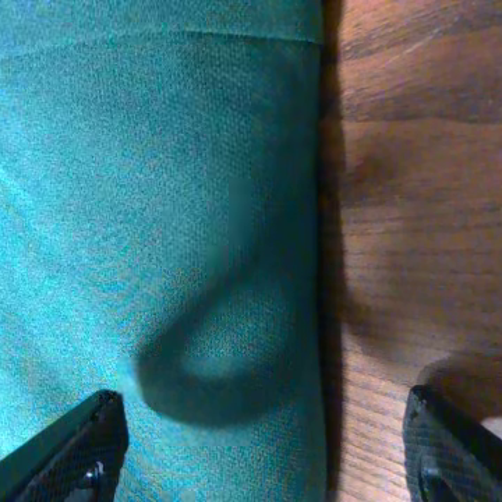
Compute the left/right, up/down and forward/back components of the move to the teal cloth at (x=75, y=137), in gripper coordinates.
35 millimeters to the left, then 53 millimeters up, then 19 millimeters forward.
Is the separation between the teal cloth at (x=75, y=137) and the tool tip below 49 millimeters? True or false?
False.
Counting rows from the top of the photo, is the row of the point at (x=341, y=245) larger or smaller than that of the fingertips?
Smaller.
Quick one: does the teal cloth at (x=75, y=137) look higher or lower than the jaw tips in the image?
Higher.
